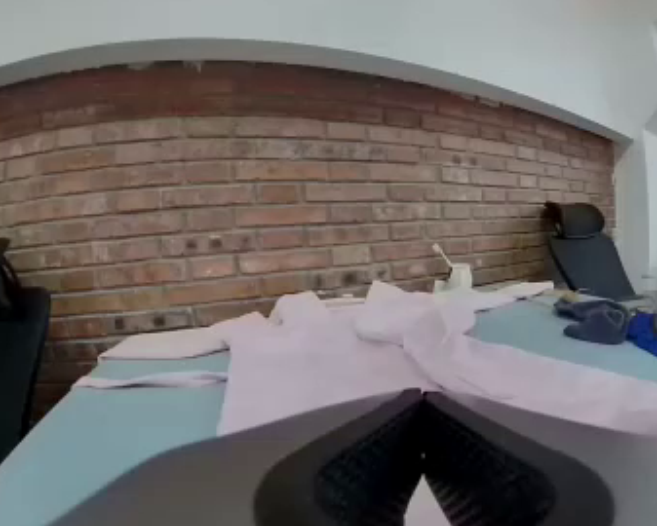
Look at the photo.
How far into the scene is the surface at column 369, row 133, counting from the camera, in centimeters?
80.8cm
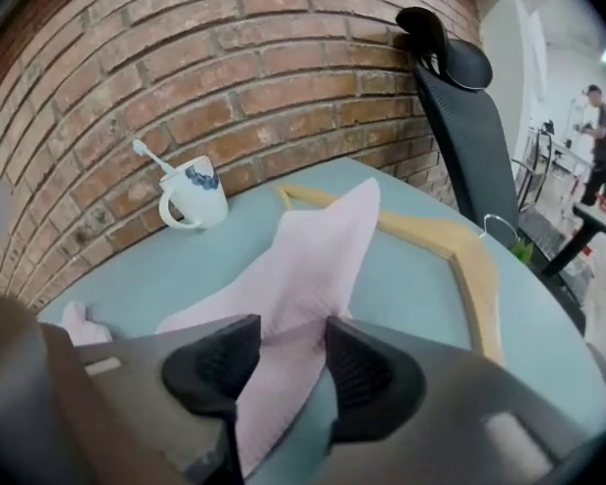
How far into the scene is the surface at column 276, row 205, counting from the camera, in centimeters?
23.8cm
